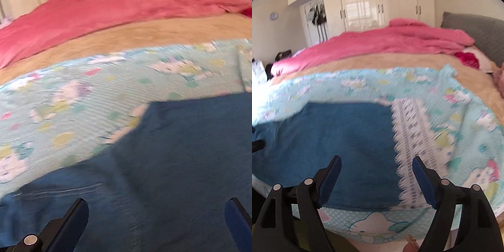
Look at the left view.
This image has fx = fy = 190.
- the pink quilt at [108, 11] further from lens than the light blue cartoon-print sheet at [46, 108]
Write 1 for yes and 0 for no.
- 1
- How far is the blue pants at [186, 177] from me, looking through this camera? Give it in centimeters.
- 18.5 cm
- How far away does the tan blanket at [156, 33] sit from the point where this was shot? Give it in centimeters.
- 56.3 cm
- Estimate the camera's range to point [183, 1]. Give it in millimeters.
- 779 mm
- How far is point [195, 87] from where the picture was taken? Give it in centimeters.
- 31.9 cm
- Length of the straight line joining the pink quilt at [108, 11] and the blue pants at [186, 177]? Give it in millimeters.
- 710 mm
